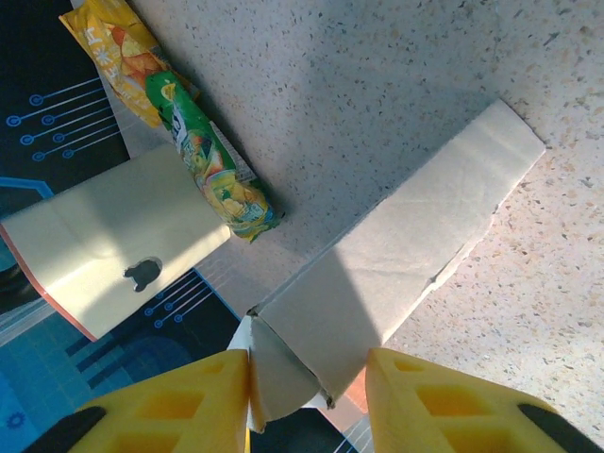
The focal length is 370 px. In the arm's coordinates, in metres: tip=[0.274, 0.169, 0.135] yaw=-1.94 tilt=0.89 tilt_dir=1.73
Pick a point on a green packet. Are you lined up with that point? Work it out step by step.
Green packet: at (225, 179)
Spot straight below the gripper: (308, 367)
Offset right in the image ≈ -0.192 m
Offset up in the image ≈ -0.113 m (measured parallel to the ground, though from here the point appears above the landing spot)
Image right, in the arm's axes = (cos(yaw), sin(yaw)) = (cos(-1.94), sin(-1.94)) = (-0.361, -0.933)
Image up, in the arm's axes = (-sin(yaw), cos(yaw)) = (0.933, -0.361)
Move = offset right × image right + offset up × image up = -0.192 × (-0.361, -0.933) + (-0.113) × (0.933, -0.361) = (-0.036, 0.220) m
Goal = tip + move = (0.274, 0.169) + (-0.036, 0.220) = (0.238, 0.389) m
Distance to move = √((-0.036)² + 0.220²) = 0.223 m
Lined up (within 0.02 m)? 0.223 ≥ 0.02, so no
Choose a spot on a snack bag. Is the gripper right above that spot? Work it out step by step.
Snack bag: at (106, 27)
Spot straight below the gripper: (308, 367)
Offset right in the image ≈ -0.340 m
Offset up in the image ≈ -0.031 m (measured parallel to the ground, though from here the point appears above the landing spot)
Image right, in the arm's axes = (cos(yaw), sin(yaw)) = (cos(-1.94), sin(-1.94)) = (-0.361, -0.933)
Image up, in the arm's axes = (-sin(yaw), cos(yaw)) = (0.933, -0.361)
Move = offset right × image right + offset up × image up = -0.340 × (-0.361, -0.933) + (-0.031) × (0.933, -0.361) = (0.094, 0.328) m
Goal = tip + move = (0.274, 0.169) + (0.094, 0.328) = (0.368, 0.497) m
Distance to move = √(0.094² + 0.328²) = 0.341 m
Lined up (within 0.02 m)? 0.341 ≥ 0.02, so no
